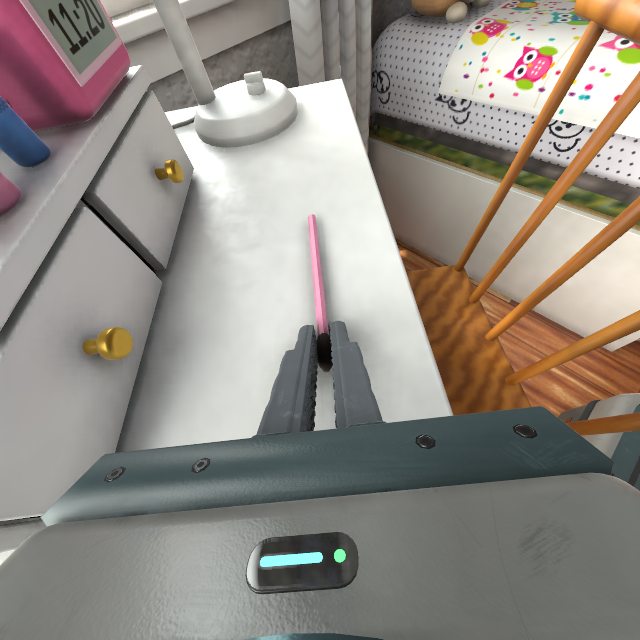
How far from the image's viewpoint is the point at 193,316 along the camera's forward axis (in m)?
0.24

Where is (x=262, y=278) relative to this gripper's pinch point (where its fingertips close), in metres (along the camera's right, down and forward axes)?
(-0.059, -0.054, 0.050)

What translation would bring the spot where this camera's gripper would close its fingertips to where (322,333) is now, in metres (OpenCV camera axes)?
(-0.001, -0.003, -0.005)

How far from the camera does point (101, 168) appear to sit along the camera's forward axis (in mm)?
217

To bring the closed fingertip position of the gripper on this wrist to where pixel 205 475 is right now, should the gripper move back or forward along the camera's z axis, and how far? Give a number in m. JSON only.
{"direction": "back", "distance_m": 0.141}

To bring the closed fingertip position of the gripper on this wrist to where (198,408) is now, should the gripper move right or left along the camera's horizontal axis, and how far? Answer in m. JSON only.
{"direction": "left", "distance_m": 0.095}

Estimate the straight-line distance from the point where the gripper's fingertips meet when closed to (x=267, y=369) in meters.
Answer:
0.05

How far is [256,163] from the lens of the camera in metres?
0.36

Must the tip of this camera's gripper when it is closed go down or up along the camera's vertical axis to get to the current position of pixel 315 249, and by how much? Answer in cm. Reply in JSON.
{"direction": "up", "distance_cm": 8.1}

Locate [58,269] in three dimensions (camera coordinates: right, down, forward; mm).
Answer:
(-164, -32, 166)

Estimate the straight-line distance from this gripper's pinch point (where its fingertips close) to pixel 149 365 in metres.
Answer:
0.15

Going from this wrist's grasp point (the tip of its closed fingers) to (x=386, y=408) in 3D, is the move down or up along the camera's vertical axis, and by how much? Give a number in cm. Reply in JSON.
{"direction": "down", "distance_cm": 4.8}

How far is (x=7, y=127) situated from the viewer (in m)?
0.17

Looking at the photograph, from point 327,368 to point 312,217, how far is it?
0.559 ft

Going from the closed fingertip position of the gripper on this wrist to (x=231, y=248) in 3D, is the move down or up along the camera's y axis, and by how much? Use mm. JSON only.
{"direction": "up", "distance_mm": 91}

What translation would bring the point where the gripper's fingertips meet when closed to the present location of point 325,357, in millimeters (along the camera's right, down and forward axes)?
(1, 13, -18)

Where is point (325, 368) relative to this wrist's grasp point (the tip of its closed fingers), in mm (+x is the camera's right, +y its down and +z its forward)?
(1, 21, -18)

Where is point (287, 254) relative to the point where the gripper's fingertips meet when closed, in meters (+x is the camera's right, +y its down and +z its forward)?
(-0.036, -0.081, 0.062)
